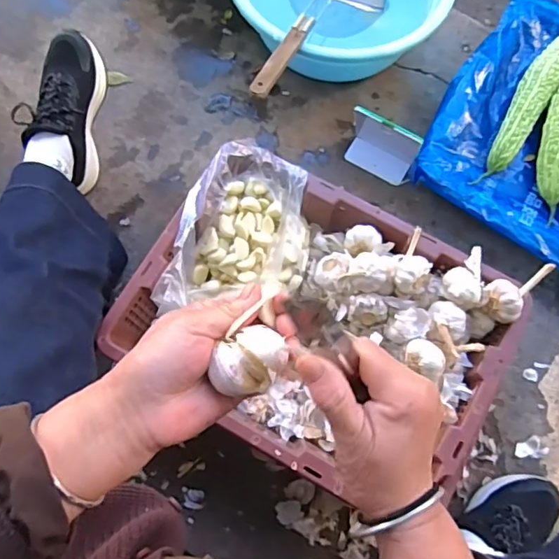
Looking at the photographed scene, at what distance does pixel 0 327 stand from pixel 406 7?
2.722 feet

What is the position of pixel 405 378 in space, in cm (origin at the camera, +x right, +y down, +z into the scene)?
(7.1, 5.6, 29.3)

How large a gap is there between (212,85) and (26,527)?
0.821 metres

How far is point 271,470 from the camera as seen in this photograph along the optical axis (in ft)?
2.456

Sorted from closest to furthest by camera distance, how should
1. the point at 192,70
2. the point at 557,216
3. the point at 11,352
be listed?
the point at 11,352
the point at 557,216
the point at 192,70

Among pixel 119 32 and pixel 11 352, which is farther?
pixel 119 32

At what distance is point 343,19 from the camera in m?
0.937

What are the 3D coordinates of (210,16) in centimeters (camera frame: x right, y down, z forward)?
(-13.1, -50.1, 97.2)

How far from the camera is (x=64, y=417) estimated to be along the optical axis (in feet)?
0.959

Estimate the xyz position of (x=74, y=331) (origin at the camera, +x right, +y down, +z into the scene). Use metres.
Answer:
(-0.210, 0.053, 0.531)

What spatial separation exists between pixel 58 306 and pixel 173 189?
0.387 m

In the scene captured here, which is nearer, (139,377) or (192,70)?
(139,377)

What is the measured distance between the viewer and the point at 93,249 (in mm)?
686

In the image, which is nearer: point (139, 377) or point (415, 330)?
point (139, 377)

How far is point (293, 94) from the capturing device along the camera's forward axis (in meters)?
0.935

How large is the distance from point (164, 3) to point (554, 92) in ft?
2.389

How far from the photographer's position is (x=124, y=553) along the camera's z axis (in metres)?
0.364

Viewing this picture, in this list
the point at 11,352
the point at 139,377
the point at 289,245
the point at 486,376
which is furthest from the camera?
the point at 289,245

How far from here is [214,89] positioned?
0.925 m

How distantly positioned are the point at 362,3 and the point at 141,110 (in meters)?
0.427

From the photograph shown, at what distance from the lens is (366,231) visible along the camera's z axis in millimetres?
703

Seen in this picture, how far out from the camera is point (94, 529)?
43.0 centimetres

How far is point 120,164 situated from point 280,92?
12.34 inches
